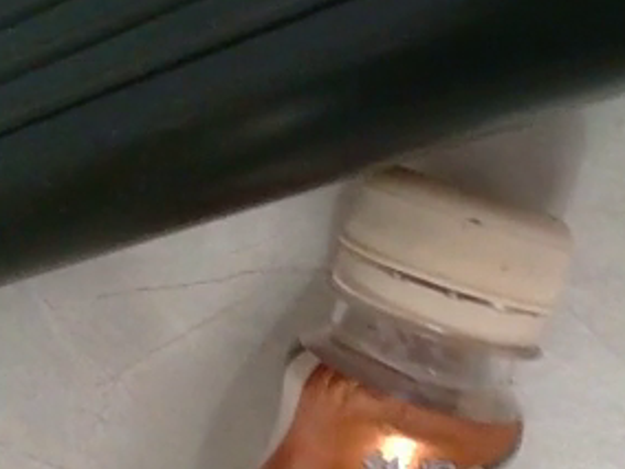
<question>Depth to the black box at <172, 25>, please. Round it.</question>
<answer>3 in.</answer>
<question>Depth to the point at <289, 461>, please. Round it.</question>
<answer>5 in.</answer>
<question>Depth to the point at <384, 225>, please. Round it.</question>
<answer>5 in.</answer>
<question>Depth to the point at <489, 205>, please. Round it.</question>
<answer>5 in.</answer>
<question>Depth to the point at <152, 247>, please. Round it.</question>
<answer>6 in.</answer>
